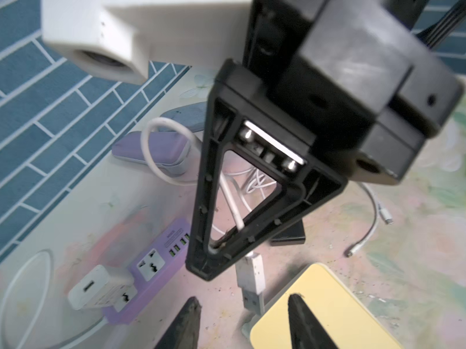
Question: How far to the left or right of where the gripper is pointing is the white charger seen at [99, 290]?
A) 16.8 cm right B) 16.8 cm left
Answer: B)

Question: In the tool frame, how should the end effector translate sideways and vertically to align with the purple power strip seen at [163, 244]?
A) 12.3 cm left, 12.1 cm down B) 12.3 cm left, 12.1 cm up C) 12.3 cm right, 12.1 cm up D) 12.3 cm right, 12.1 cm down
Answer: A)

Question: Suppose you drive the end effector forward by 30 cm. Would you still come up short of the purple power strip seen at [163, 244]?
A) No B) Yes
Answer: A)

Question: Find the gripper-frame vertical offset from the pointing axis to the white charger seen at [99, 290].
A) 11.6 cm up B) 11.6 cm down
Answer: B)

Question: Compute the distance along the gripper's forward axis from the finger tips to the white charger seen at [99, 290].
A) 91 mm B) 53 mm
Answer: A)

